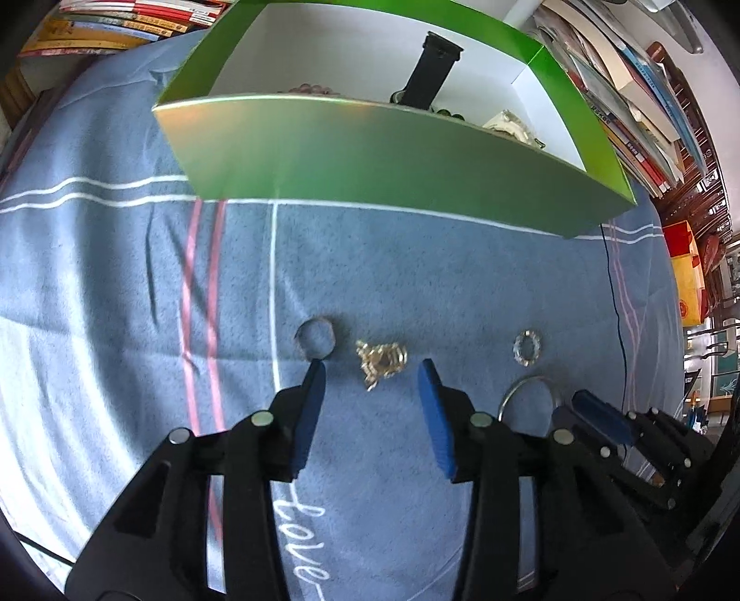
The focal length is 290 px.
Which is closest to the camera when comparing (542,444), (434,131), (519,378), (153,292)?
(542,444)

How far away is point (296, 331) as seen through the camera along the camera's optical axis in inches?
5.24

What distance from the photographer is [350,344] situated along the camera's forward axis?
13.8 centimetres

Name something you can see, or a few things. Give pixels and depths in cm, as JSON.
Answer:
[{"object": "gold ornament", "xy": [380, 359], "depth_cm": 13.5}, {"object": "cloth", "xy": [415, 259], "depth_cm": 15.5}, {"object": "green box", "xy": [379, 152], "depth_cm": 11.0}]

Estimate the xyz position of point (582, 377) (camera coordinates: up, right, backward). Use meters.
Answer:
(-0.066, 0.166, -0.170)

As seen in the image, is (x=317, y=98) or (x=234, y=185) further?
(x=234, y=185)

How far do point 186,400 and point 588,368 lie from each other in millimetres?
273

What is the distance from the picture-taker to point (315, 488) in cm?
11.7

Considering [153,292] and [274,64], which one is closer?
[153,292]

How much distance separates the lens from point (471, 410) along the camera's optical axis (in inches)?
3.33

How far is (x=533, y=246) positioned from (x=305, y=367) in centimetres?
17.4

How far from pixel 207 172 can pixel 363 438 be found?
151 millimetres

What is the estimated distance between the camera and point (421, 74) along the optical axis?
0.126m

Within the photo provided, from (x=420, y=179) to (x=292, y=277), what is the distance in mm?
80

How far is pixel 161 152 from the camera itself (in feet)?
0.427

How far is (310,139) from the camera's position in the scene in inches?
3.89

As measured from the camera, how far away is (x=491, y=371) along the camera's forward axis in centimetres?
15.2

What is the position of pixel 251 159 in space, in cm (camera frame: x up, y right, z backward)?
(5.9, -5.2, -10.7)
